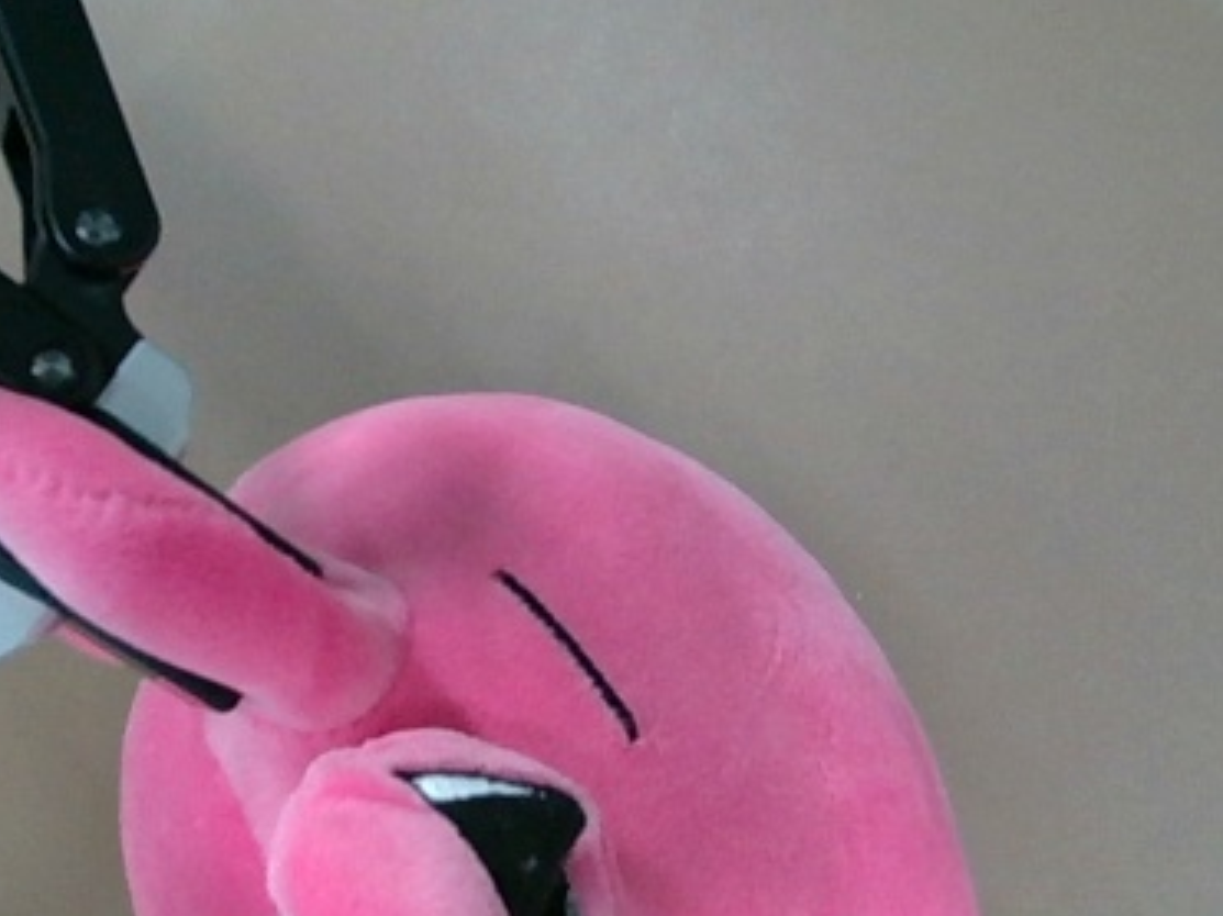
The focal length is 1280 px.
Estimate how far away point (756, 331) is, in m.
0.575
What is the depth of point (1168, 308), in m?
0.509
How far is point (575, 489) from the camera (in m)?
0.209
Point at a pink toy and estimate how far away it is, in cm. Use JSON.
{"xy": [545, 604], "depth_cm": 20.2}
